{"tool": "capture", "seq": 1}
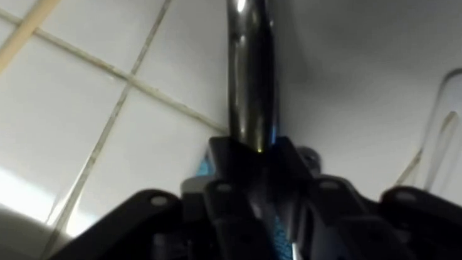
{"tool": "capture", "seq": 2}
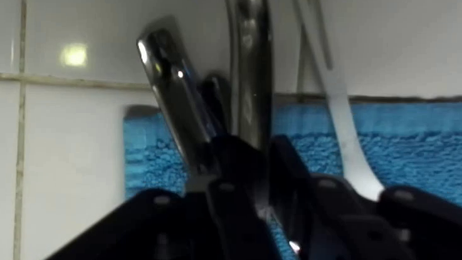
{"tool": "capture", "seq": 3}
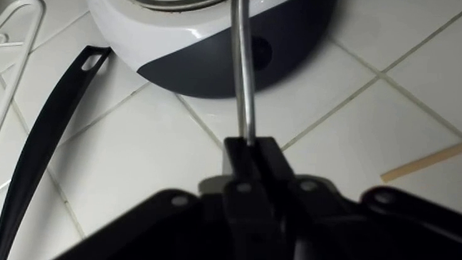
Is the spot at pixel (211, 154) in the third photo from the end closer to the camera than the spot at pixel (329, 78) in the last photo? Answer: yes
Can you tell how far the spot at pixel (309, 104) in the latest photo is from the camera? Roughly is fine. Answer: 0.32 meters
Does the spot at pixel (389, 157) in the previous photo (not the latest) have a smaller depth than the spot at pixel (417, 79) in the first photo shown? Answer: no
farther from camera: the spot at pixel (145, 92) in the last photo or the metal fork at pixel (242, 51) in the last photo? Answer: the spot at pixel (145, 92) in the last photo
